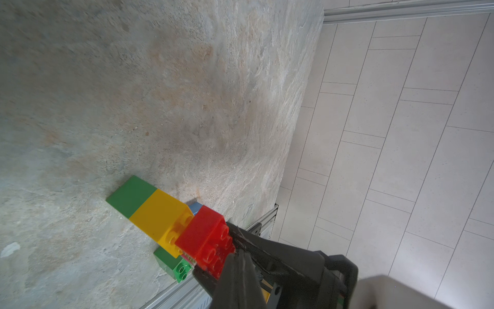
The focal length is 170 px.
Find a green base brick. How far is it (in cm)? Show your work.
Location: (177, 266)
Endpoints: (156, 249), (186, 275)
Apparent size = √((186 − 156)² + (275 − 249)²) = 40 px
Actual size ≈ 4.9 cm
Depth = focal length × actual size / apparent size = 170 × 4.9 / 40 = 20.8 cm
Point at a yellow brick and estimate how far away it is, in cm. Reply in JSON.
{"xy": [163, 216], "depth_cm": 13.1}
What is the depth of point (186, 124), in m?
0.207
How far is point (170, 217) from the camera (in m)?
0.130
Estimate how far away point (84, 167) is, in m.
0.133
